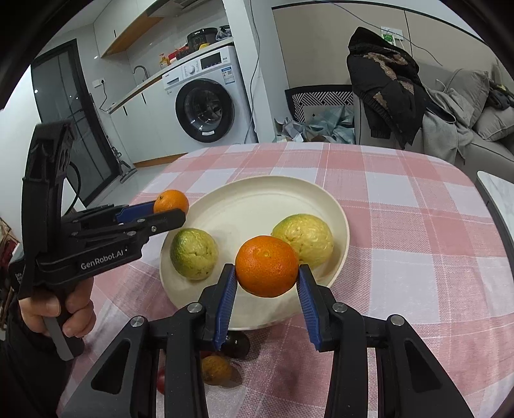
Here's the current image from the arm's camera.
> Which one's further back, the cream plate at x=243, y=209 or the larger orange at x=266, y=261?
cream plate
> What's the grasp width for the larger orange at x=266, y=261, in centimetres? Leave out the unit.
3.7
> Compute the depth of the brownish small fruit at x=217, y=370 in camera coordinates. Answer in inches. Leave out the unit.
4.1
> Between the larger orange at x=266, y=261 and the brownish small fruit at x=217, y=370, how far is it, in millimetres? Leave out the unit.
87
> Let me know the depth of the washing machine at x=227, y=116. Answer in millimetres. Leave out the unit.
1078
